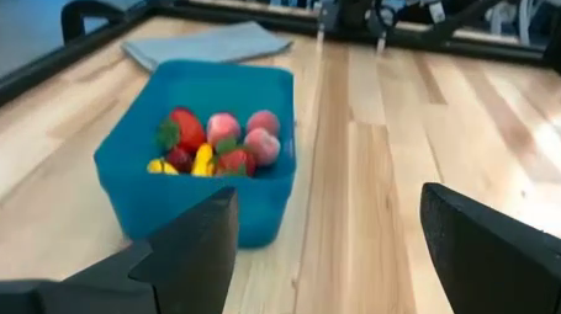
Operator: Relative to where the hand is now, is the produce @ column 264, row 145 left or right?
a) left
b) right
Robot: a)
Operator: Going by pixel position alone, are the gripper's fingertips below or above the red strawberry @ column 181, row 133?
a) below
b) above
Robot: a)
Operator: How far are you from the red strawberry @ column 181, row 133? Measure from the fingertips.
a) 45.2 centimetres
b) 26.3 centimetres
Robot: b)
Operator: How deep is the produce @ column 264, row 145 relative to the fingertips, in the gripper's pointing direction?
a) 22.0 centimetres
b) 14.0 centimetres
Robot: a)
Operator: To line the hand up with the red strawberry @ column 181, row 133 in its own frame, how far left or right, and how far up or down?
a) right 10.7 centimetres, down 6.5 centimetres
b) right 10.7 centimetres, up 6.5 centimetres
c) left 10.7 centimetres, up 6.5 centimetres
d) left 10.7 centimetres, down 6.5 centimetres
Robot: d)
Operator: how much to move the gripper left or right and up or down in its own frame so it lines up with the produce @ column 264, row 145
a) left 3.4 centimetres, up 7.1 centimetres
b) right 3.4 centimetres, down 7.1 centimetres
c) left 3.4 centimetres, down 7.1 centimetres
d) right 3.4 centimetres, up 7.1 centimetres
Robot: c)
